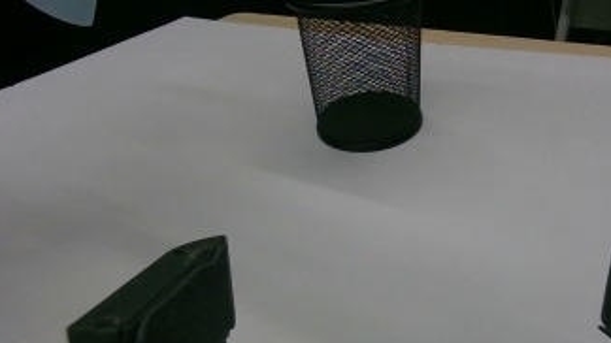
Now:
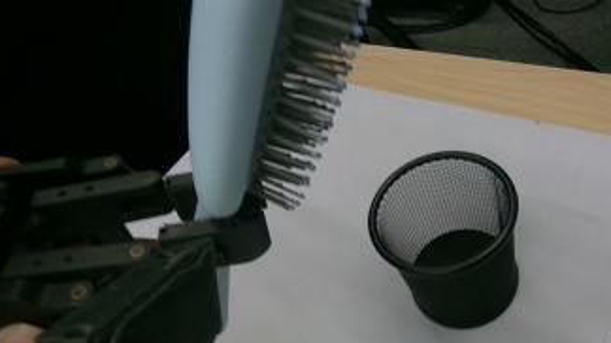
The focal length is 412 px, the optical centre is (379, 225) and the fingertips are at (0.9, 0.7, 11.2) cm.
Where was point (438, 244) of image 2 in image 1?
[352, 102]
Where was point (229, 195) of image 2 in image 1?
out of view
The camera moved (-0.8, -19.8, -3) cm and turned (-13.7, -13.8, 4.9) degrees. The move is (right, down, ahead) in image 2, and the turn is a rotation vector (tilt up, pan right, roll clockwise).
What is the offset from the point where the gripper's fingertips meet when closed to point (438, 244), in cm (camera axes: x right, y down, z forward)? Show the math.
Match in image 1: (352, 102)
Lens distortion: small
Without the rotation = (352, 102) rotated by (13.7, 13.8, -4.9) degrees = (439, -20)
Parallax in y = -20 - 244 = -264 px
Pixels from centre = -20 - 225 = -245 px
Depth = (focal length * move down - pixels from centre * move ahead) / parallax = (412 * (-19.8) - (-245) * (-3)) / (-264) = (-8157.6 - 735) / (-264) = -8892.6 / (-264) = 33.7 cm
Right of the camera = (x - centre x) * depth / focal length = (438 - 379) * 33.7 / 412 = 4.8 cm
Down from the camera = (y - centre y) * depth / focal length = (244 - 225) * 33.7 / 412 = 1.6 cm
Offset = (right, down, depth) - fingertips = (4.8, 1.6, 33.7) - (0.9, 0.7, 11.2) = (3.9, 0.9, 22.5) cm
Would the fingertips close on that exact spot? no
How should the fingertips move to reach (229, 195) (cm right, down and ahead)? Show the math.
Match in image 1: out of view, so can't triangulate
Depth by eye ≈ 13.0 cm
Right of the camera = (x - centre x) * depth / focal length = (229 - 379) * 13.0 / 412 = -4.7 cm
Down from the camera = (y - centre y) * depth / focal length = (195 - 225) * 13.0 / 412 = -0.9 cm
Offset = (right, down, depth) - fingertips = (-4.7, -0.9, 13.0) - (0.9, 0.7, 11.2) = (-5.6, -1.6, 1.8) cm
Would the fingertips close on that exact spot? no
